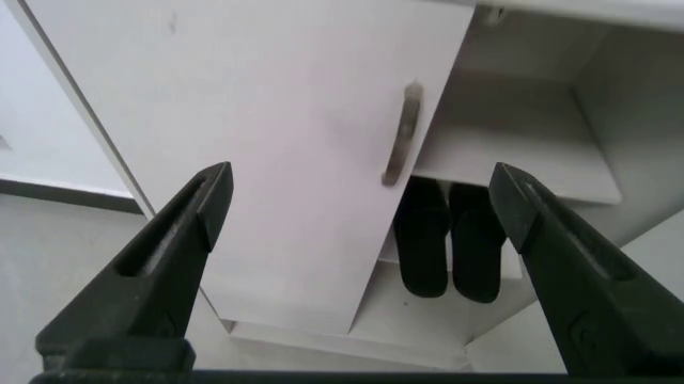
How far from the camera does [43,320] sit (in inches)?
26.85

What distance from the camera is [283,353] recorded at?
59.7 cm

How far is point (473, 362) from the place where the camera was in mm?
565

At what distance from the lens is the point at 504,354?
49.5 cm

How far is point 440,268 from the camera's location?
45.2 cm

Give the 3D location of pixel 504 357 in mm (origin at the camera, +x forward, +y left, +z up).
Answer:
(494, -238, -241)

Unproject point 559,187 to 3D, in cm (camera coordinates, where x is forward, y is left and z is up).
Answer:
(33.7, -21.5, 0.3)

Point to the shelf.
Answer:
(514, 137)

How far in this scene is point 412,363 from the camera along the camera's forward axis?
585 millimetres

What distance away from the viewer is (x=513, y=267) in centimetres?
47.2

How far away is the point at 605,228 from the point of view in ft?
1.144
